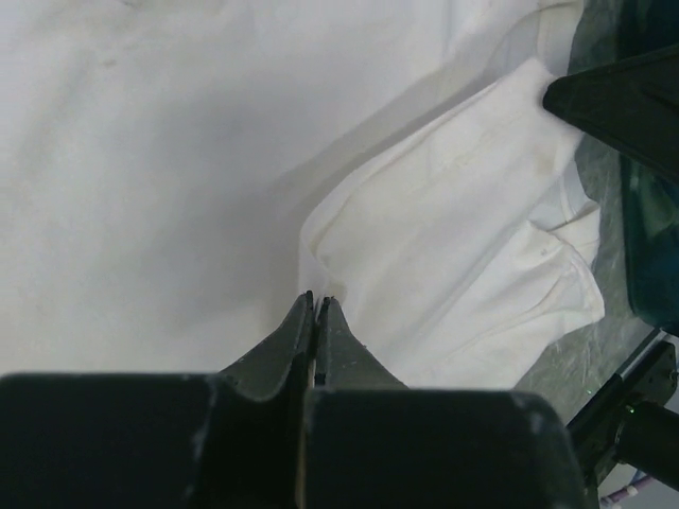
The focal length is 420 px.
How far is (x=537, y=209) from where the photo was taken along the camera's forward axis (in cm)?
28.6

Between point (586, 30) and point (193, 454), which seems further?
point (586, 30)

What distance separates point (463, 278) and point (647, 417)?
0.907 feet

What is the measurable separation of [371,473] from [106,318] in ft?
0.56

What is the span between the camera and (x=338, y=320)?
0.385 feet

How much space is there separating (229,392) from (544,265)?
0.29 meters

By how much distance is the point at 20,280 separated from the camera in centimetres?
15.2

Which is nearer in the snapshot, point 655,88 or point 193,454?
point 193,454

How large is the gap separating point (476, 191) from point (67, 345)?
0.22 meters

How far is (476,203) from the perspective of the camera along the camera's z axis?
24.8 centimetres

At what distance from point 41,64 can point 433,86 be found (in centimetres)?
18.0

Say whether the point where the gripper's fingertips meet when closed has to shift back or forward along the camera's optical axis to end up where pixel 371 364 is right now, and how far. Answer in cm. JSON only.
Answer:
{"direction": "back", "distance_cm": 6.3}

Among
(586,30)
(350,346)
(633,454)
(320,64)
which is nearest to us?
(350,346)

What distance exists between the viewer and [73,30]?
0.15 metres

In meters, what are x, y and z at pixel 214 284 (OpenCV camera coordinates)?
(-0.056, 0.013, 0.188)

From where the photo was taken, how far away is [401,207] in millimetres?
228

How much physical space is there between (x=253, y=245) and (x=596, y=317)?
10.71 inches

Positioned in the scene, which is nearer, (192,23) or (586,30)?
(192,23)

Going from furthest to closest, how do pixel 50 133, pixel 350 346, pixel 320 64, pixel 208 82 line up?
pixel 320 64
pixel 208 82
pixel 50 133
pixel 350 346

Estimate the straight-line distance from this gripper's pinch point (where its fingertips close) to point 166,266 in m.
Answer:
0.07

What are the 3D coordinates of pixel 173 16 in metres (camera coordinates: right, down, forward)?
(-0.065, -0.095, 0.162)

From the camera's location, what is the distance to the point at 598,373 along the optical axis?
37.9 cm

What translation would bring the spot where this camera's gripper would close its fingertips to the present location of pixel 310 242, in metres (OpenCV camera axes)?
(-0.008, -0.025, 0.056)

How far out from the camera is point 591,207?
1.041 ft

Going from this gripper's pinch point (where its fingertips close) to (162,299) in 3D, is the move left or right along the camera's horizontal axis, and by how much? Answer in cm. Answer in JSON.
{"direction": "left", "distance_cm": 7.0}

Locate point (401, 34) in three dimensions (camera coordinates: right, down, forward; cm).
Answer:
(3.3, -11.6, 21.4)

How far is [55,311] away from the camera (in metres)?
0.16
